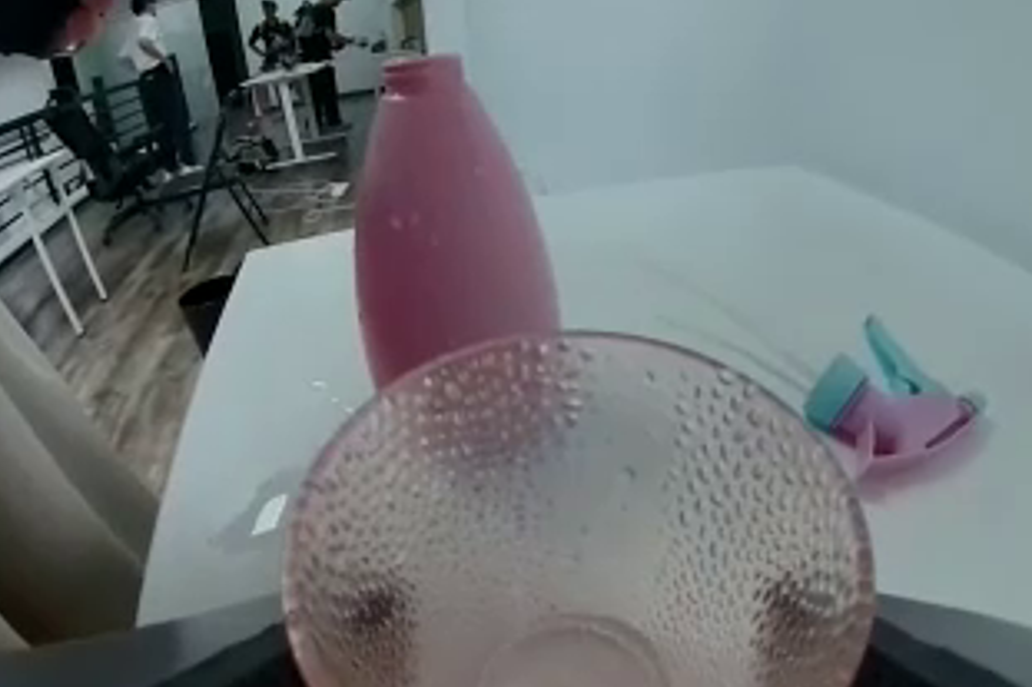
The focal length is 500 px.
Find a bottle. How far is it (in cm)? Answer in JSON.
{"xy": [452, 267], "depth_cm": 16.2}
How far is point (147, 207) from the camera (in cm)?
296.1
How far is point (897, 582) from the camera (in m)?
0.150
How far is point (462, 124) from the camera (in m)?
0.153
